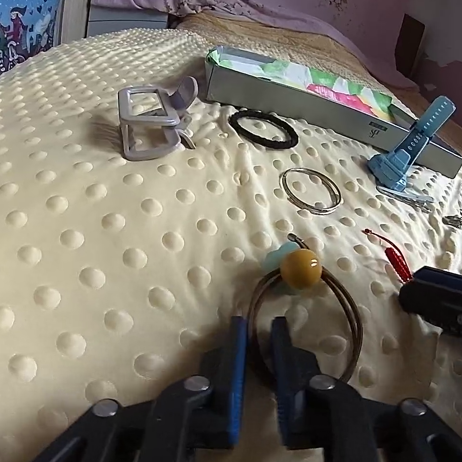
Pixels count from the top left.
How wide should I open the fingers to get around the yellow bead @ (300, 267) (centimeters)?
1.7 centimeters
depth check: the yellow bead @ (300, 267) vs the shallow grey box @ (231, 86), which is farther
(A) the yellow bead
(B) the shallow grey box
(B)
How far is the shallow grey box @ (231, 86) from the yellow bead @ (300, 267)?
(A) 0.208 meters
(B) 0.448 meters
(A)
